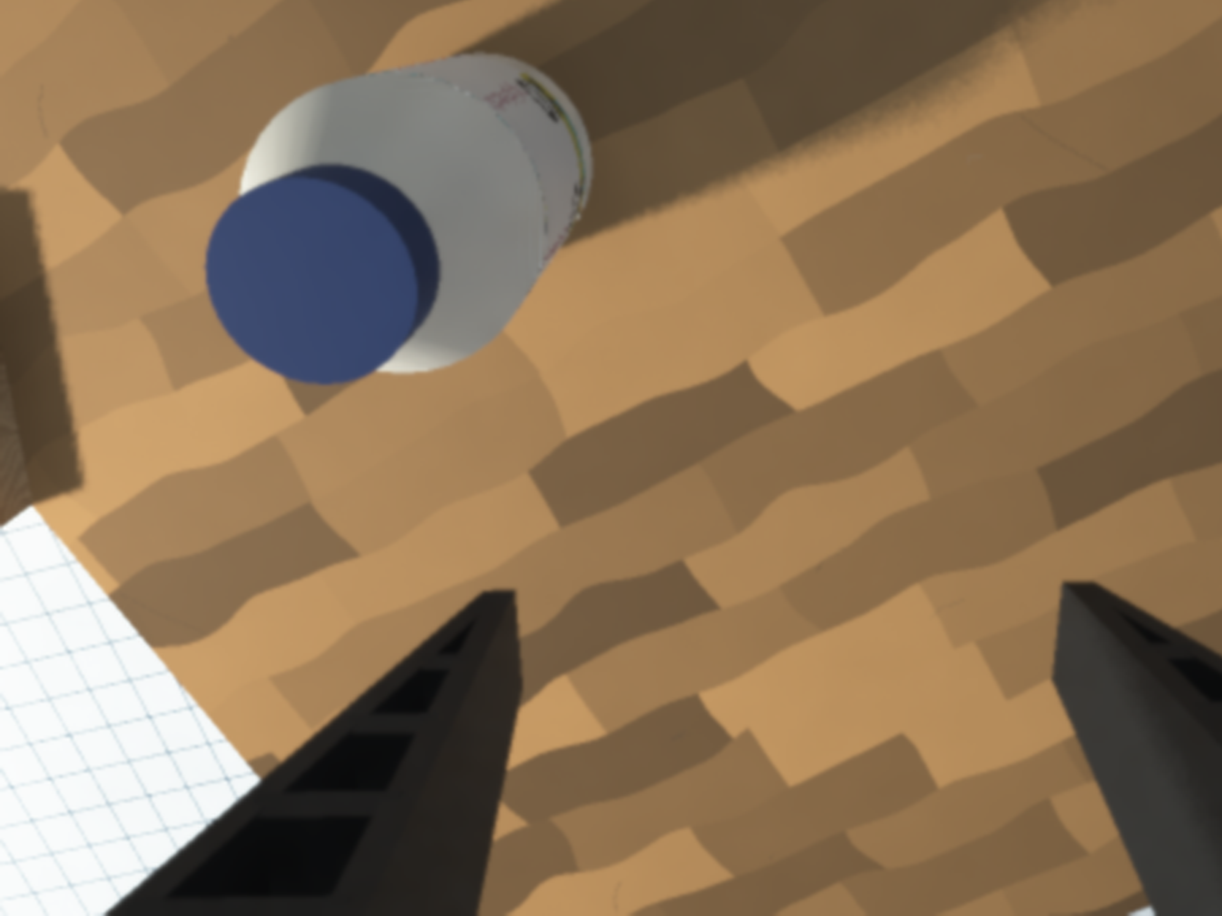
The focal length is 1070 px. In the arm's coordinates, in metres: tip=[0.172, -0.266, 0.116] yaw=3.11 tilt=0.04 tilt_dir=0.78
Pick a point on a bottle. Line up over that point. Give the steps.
Bottle: at (396, 218)
Where the gripper would land: (754, 291)
Error right in the image: about -0.053 m
Error up in the image: about 0.041 m
Image right, in the arm's axes = (cos(yaw), sin(yaw)) = (cos(3.11), sin(3.11)) = (-1.000, 0.032)
Image up, in the arm's axes = (-sin(yaw), cos(yaw)) = (-0.032, -1.000)
Move = error right * image right + error up * image up = -0.053 * (-1.000, 0.032) + 0.041 * (-0.032, -1.000) = (0.052, -0.043) m
New position = tip + move = (0.172, -0.266) + (0.052, -0.043) = (0.224, -0.309) m
Distance to move = sqrt(0.052^2 + (-0.043)^2) = 0.067 m
Lined up before the move (within 0.02 m)? 0.067 >= 0.02, so no
